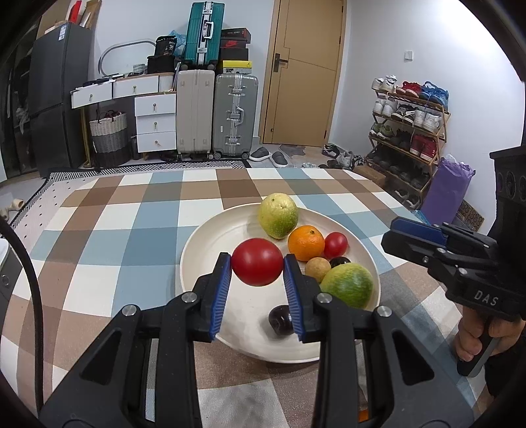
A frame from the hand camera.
Would carrying the red tomato at 256,259 to the orange at 305,243 move it farther from the camera or closer to the camera?
A: farther B: closer
A: farther
To get to the cream plate at 245,330, what vertical direction in the photo does the orange at 305,243 need to move in?
A: down B: up
A: down
The red tomato at 256,259 stays put; to reach it, must the small tan fruit at 316,266 move farther from the camera or closer to it?
A: closer B: farther
A: closer
